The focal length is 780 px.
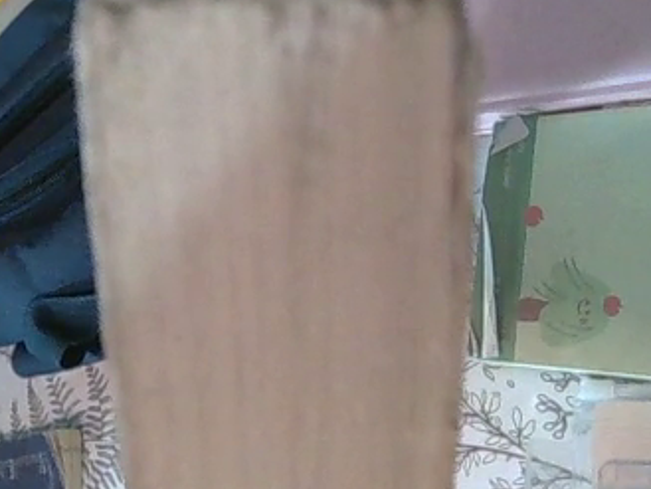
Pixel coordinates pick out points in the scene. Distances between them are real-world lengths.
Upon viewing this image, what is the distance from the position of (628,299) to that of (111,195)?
238mm

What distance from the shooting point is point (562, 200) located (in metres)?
0.272

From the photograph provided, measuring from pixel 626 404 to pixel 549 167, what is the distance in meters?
0.084

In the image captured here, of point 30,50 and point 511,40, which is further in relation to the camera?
point 30,50

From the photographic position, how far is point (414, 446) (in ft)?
0.157

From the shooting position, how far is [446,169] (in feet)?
0.137

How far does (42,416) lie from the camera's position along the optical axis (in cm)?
43.8

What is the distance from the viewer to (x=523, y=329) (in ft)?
0.882

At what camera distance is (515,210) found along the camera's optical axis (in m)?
0.281

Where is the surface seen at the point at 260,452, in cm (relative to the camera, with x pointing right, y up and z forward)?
(-0.4, -1.3, 4.8)

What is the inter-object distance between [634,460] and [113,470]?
25.4cm

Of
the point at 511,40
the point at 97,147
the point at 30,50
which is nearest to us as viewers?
the point at 97,147

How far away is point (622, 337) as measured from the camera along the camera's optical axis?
251 millimetres

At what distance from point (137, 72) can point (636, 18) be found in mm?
256

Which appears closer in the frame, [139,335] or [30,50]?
[139,335]

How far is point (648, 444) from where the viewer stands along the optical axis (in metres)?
0.254

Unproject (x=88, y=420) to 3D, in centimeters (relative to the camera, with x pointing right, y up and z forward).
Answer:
(-12.9, -9.5, 41.4)

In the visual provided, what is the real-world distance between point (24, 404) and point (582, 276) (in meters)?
0.336

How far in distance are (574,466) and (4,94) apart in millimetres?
302

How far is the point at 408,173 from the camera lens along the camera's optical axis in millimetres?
42

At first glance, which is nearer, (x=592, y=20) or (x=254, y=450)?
(x=254, y=450)

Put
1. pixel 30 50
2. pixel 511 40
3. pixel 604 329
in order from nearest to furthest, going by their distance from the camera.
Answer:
pixel 604 329
pixel 511 40
pixel 30 50

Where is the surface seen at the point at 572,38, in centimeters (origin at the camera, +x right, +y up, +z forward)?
(8.5, 7.2, 27.1)
